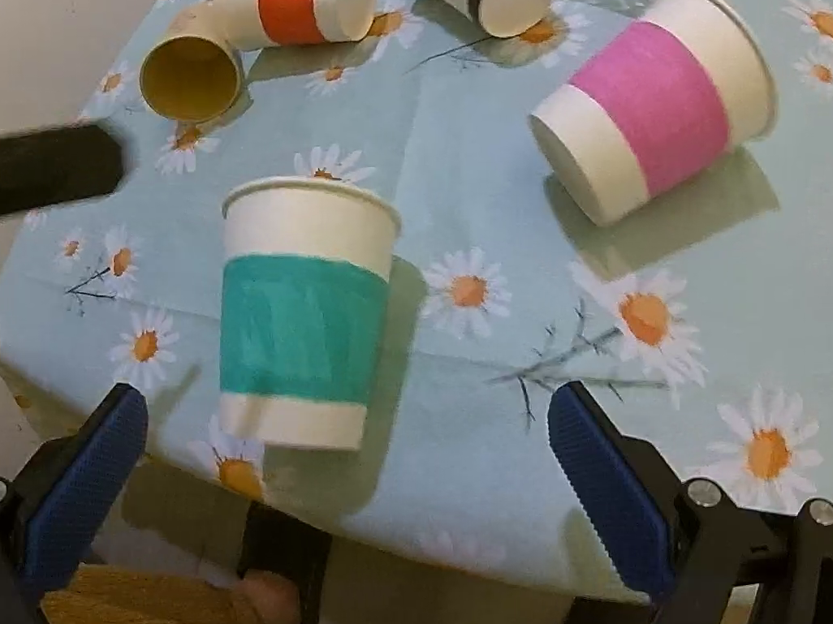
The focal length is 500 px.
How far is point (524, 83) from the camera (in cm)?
24.1
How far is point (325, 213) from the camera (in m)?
0.172
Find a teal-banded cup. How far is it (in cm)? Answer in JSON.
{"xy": [307, 246], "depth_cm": 16.9}
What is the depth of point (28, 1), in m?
0.621
